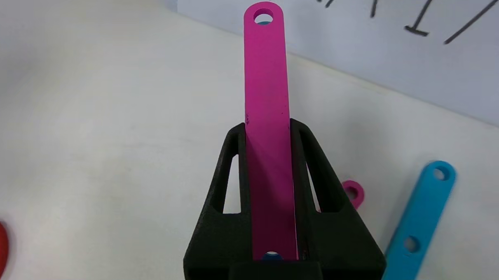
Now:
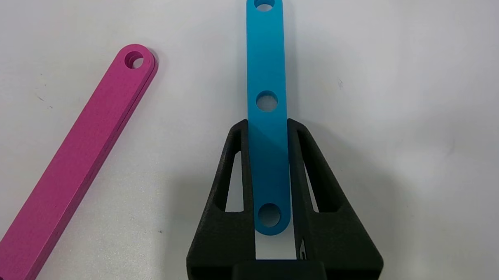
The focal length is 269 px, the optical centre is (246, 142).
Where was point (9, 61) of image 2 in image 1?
hidden
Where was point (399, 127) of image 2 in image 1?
out of view
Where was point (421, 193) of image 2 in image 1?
out of view
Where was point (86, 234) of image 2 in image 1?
out of view
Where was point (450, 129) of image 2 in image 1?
out of view
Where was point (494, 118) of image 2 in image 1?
out of view
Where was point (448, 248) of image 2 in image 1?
out of view
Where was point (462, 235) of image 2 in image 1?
out of view
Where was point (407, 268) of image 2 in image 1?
out of view
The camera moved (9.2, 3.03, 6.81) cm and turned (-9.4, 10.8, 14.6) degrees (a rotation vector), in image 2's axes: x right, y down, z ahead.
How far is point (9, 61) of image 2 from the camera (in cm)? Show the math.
Match in image 1: hidden, so can't triangulate
Depth: about 12.7 cm
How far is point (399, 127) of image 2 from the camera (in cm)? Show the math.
Match in image 1: out of view, so can't triangulate
Depth: about 12.3 cm
